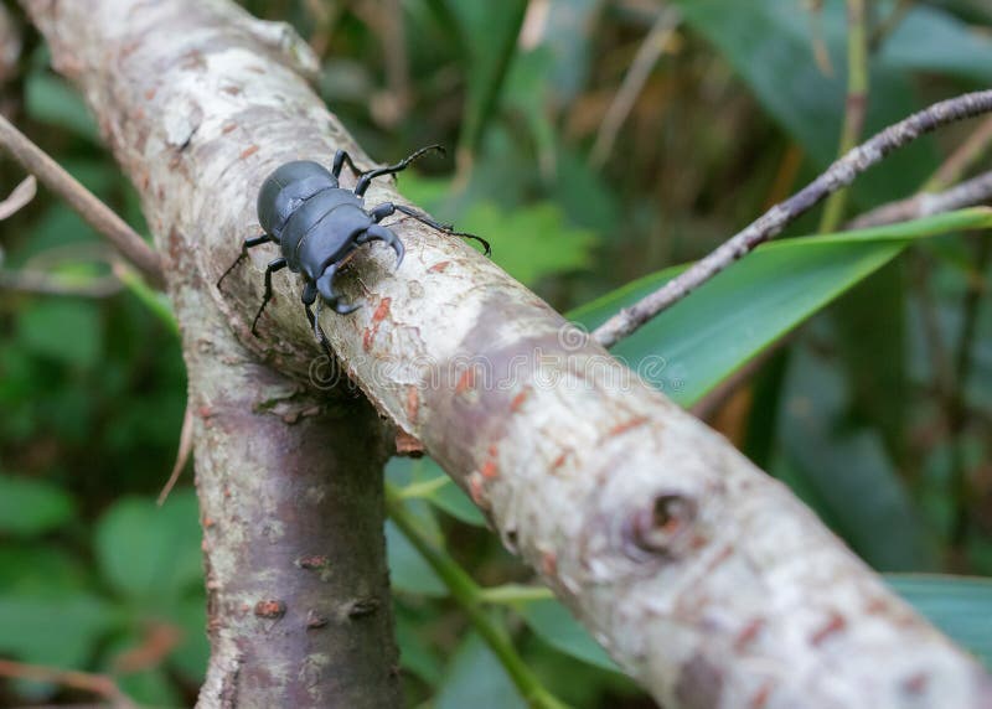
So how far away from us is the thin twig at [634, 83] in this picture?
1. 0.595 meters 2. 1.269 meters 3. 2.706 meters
1.
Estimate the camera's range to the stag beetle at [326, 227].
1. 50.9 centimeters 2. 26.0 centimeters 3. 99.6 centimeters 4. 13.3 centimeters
2.
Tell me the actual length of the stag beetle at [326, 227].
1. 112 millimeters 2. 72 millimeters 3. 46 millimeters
3.
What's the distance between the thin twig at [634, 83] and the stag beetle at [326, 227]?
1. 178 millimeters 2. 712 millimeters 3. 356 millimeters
3.
